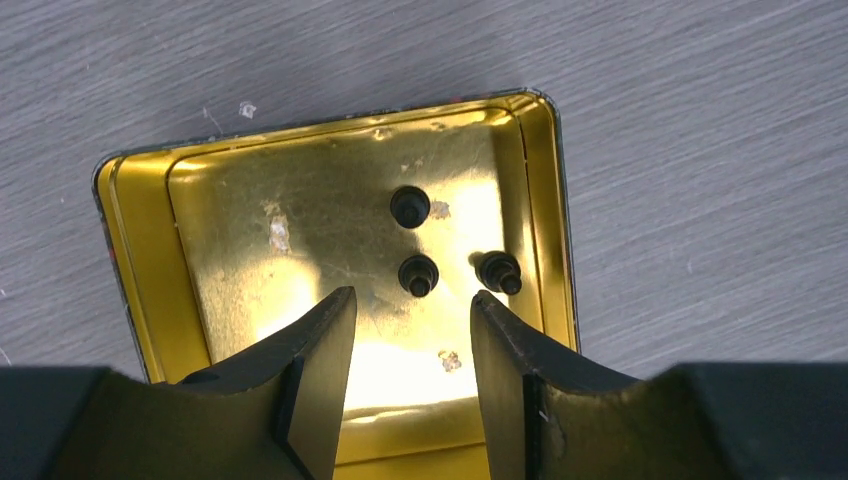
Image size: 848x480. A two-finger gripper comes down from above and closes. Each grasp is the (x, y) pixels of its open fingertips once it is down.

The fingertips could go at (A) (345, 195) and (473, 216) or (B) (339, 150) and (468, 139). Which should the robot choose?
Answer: A

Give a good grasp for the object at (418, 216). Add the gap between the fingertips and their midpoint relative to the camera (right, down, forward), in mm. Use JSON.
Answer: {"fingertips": [[366, 210], [453, 198]], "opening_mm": 42, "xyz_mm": [-4, -20, 208]}

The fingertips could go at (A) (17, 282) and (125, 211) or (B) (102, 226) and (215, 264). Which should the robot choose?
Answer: B

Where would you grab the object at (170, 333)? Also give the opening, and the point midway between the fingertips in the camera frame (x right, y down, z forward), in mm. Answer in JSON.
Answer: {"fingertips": [[102, 237], [218, 274]], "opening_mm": 52, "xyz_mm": [-112, 5, 187]}

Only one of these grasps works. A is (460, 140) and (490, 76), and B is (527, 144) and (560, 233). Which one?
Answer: A

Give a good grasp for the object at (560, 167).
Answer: [[468, 149], [516, 70]]

